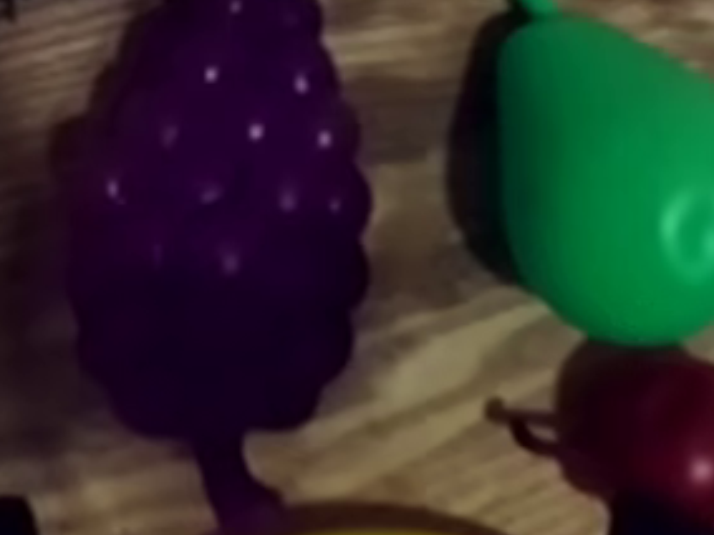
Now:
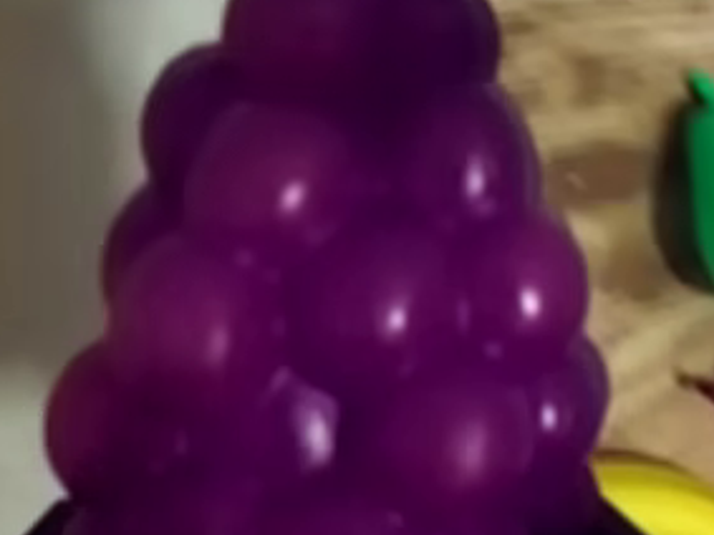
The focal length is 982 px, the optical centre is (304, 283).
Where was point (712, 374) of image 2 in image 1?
[544, 405]
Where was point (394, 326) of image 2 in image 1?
moved
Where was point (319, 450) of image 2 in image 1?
moved
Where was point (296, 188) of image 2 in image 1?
moved
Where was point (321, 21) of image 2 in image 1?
moved
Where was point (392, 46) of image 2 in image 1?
moved
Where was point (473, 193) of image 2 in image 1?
moved
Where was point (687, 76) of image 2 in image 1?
out of view
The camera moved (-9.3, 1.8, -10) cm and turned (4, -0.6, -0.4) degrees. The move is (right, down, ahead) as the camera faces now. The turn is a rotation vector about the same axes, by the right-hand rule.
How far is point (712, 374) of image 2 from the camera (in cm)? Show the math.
Match in image 1: (544, 405)
Lens distortion: too large to triangulate
Estimated depth: about 37.2 cm
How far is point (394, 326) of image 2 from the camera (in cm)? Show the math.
Match in image 1: it moved, so can't triangulate
Estimated depth: about 9.4 cm
